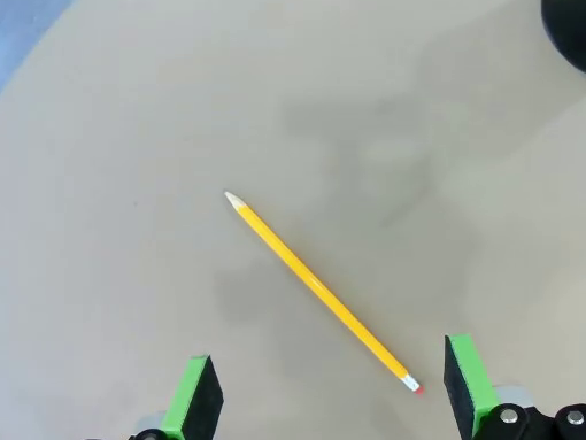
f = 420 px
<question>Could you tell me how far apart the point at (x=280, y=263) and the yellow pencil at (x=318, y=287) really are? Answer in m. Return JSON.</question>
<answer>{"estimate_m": 0.029}</answer>
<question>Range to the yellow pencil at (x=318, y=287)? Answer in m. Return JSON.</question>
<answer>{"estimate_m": 0.260}</answer>
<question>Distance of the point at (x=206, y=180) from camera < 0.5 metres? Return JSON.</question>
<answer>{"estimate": true}</answer>
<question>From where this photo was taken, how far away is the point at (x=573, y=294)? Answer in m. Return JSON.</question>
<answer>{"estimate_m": 0.238}</answer>
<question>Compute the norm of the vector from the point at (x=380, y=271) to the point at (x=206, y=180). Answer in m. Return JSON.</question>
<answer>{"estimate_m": 0.127}</answer>
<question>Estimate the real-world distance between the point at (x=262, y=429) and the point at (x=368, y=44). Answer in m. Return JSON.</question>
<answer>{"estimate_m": 0.278}</answer>
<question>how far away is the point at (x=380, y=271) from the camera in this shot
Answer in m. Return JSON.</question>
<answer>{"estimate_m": 0.258}</answer>
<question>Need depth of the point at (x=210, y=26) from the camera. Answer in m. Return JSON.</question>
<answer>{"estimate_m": 0.259}</answer>
